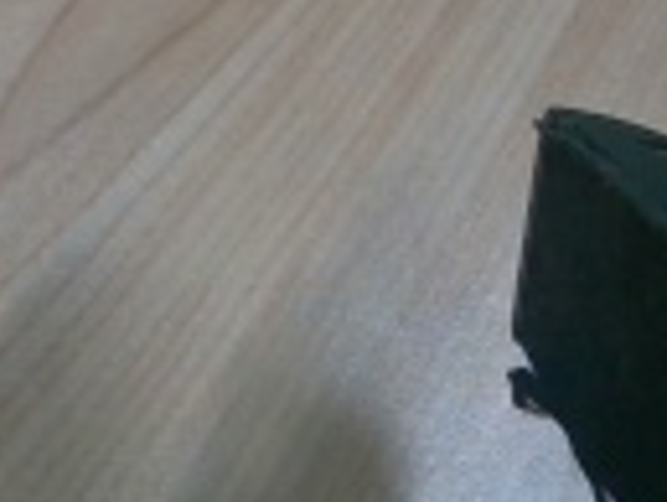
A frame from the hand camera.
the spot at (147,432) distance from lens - 11 cm.
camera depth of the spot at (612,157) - 9 cm.
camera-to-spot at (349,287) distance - 13 cm.
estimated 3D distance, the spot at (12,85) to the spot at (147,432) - 4 cm.
